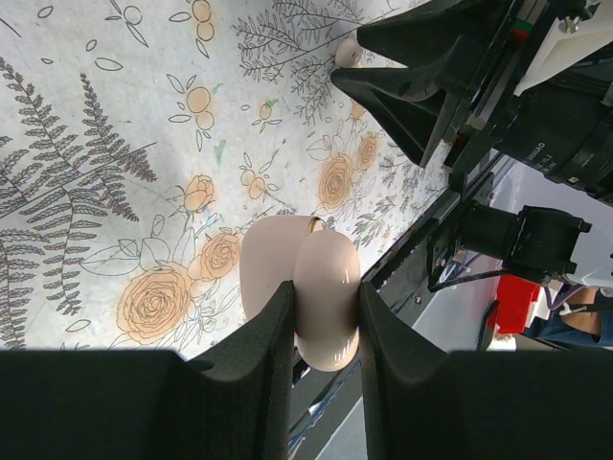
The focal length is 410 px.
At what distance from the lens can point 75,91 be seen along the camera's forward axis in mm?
152

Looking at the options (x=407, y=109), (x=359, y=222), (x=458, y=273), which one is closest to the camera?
(x=407, y=109)

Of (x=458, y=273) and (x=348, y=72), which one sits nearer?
(x=348, y=72)

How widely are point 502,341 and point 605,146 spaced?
3.576ft

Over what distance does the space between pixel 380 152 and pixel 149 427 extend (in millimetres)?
317

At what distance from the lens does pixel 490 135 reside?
0.171 metres

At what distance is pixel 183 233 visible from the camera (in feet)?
0.675

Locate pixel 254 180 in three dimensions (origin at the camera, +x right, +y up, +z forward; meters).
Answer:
(-0.029, 0.027, 0.233)

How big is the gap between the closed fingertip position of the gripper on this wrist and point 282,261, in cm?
2.0

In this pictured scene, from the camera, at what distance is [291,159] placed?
9.89 inches

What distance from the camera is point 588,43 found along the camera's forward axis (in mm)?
126

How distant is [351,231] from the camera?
330mm

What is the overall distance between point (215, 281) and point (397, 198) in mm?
209

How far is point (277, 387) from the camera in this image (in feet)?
0.283

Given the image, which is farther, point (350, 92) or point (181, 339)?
point (350, 92)

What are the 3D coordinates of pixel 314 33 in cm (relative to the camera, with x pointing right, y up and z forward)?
(0.5, 11.2, 23.5)

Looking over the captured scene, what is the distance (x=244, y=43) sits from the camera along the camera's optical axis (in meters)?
0.201

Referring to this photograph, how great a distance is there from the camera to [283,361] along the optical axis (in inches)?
3.90

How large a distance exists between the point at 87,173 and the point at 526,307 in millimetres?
971

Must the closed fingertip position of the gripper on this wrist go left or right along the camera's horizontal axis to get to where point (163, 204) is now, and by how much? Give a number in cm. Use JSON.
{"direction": "left", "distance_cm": 7.4}

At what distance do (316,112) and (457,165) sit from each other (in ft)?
0.302

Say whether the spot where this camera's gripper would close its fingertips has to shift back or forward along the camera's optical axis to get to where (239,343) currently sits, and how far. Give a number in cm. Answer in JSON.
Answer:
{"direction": "back", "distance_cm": 6.0}

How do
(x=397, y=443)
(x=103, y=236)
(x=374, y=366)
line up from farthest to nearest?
(x=103, y=236)
(x=374, y=366)
(x=397, y=443)

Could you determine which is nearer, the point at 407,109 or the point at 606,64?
the point at 606,64

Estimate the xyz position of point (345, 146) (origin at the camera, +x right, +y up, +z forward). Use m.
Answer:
(0.028, 0.059, 0.292)

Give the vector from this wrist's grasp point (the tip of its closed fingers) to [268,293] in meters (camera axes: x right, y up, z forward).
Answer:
(-0.022, -0.003, 0.002)

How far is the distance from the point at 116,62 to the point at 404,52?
156 millimetres
